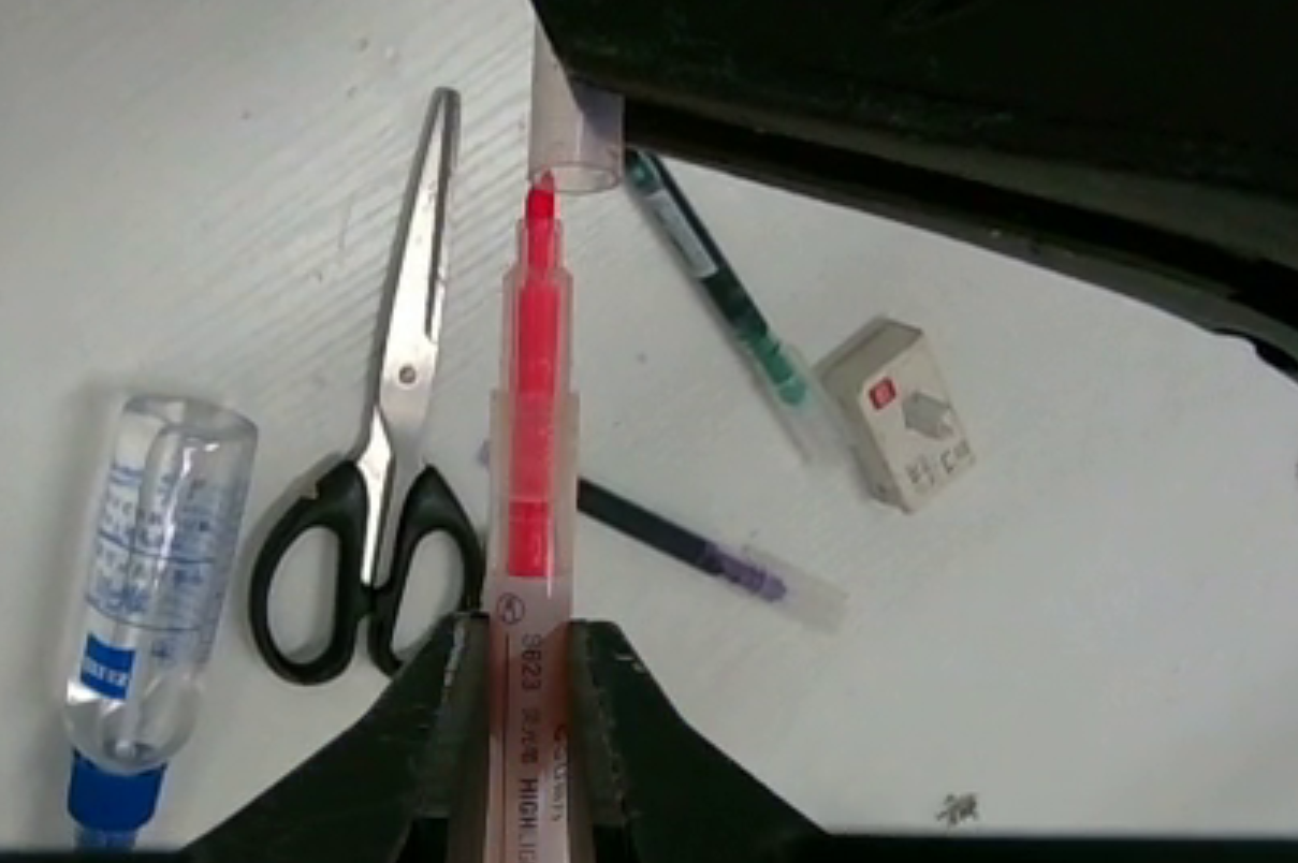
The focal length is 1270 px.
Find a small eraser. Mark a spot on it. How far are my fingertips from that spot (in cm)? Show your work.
Where the fingertips would meet: at (524, 645), depth ≈ 14.9 cm
Small eraser: at (909, 442), depth ≈ 38.9 cm
Forward = object depth - fingertip depth = 38.9 - 14.9 = 24.0 cm
Right of the fingertips ≈ 11.8 cm
Down from the fingertips ≈ -2.8 cm
Total distance = √(forward² + right² + down²) = √(24.0² + 11.8² + (-2.8)²) = 26.9 cm
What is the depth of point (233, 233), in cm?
30.0
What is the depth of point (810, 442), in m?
0.391
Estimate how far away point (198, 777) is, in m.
0.344
